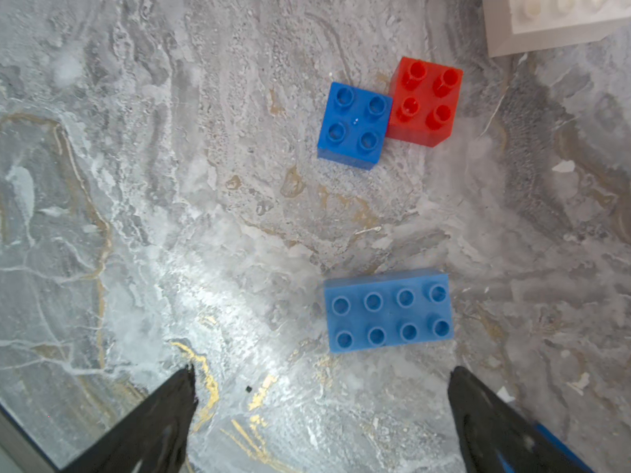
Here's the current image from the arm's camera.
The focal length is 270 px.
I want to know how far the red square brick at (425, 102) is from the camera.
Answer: 0.131 m
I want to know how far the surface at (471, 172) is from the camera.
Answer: 0.148 m
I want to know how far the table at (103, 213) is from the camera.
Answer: 0.154 m
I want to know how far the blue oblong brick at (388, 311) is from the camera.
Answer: 0.132 m
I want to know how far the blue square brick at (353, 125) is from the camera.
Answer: 0.131 m
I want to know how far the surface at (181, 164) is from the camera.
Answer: 0.151 m
